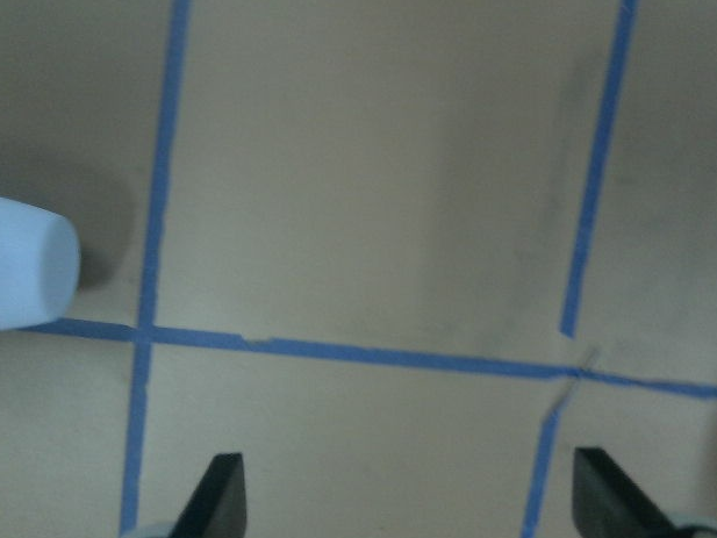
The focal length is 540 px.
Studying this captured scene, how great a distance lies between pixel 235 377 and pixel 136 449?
7.2 centimetres

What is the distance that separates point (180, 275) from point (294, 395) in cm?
9.5

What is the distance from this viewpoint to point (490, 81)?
298 millimetres

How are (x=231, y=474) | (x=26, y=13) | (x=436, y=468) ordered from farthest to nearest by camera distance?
1. (x=436, y=468)
2. (x=26, y=13)
3. (x=231, y=474)

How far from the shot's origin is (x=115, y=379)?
310 millimetres

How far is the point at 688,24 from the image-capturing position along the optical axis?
11.77 inches

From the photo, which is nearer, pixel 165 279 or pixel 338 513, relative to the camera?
pixel 165 279

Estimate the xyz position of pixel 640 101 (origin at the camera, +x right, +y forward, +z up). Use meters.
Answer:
(0.162, 0.304, 0.096)

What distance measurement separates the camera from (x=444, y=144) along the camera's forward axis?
0.302 meters

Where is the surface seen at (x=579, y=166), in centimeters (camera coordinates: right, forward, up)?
(12.8, 30.7, 5.9)

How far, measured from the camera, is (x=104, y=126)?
28.8 cm

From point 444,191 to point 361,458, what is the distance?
0.548ft

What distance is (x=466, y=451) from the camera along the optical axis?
1.078 ft

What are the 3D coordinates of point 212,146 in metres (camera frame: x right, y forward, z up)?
(-0.080, 0.295, 0.067)

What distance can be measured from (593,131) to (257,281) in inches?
8.29

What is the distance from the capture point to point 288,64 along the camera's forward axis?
0.291 meters

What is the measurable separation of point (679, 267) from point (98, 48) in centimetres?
35.0

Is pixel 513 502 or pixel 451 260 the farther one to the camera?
pixel 513 502

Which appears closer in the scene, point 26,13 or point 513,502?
point 26,13

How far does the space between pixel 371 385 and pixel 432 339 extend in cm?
4.5

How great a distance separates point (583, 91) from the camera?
301mm

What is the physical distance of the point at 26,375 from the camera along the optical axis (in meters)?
0.305

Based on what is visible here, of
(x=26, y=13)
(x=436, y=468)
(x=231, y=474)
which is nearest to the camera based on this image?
(x=231, y=474)
